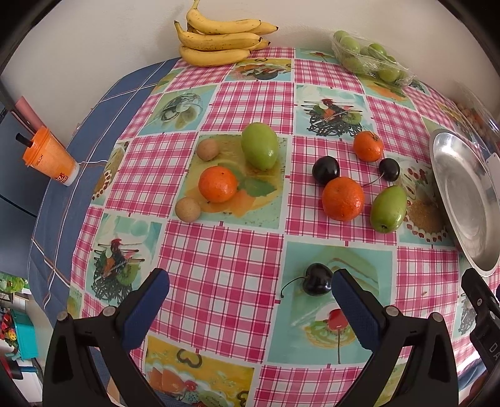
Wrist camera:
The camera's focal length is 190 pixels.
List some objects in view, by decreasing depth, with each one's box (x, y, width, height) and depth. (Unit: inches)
yellow banana: [179, 44, 71, 23]; 11.8 in
green fruit: [342, 112, 20, 13]; 8.6 in
green fruit: [241, 122, 37, 49]; 7.1 in
green fruit: [116, 263, 24, 23]; 7.0 in
green fruit: [370, 185, 37, 48]; 5.5 in

